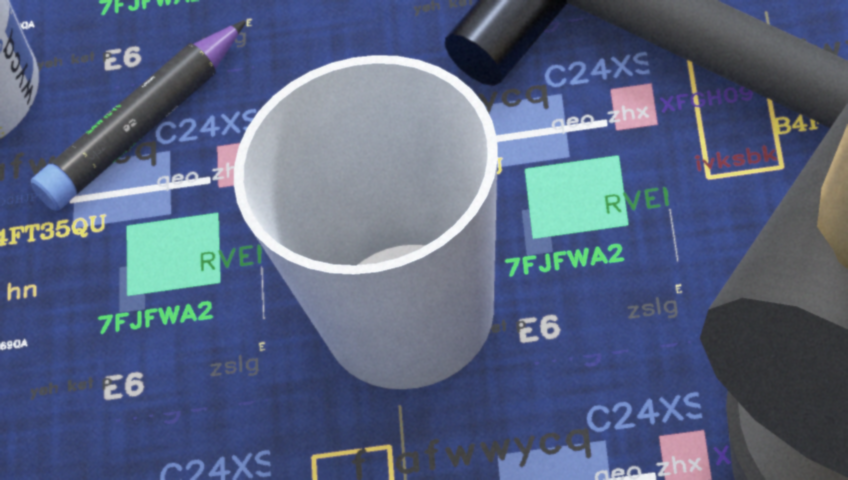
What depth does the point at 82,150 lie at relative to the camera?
0.965 meters

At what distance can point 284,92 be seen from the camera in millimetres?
864

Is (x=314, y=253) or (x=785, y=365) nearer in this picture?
(x=785, y=365)

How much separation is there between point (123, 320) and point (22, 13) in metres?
0.159

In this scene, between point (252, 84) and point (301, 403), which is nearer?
point (301, 403)

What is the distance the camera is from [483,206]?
0.830m

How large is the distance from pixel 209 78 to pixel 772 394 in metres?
0.305

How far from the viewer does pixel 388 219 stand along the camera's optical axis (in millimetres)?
923

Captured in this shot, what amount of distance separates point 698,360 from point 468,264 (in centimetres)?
9.9

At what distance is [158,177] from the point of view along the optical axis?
972 mm

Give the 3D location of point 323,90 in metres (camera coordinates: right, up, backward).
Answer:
(-0.034, 0.051, -0.871)

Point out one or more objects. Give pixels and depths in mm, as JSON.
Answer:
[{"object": "cup", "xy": [375, 201], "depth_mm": 915}]

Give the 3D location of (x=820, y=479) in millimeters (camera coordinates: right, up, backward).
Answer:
(127, -77, -822)

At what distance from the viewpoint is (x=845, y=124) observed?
777 mm

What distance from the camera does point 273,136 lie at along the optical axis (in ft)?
2.844

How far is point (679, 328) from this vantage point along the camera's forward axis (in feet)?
2.958

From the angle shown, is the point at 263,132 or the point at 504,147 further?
the point at 504,147

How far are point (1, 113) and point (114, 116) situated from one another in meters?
0.044
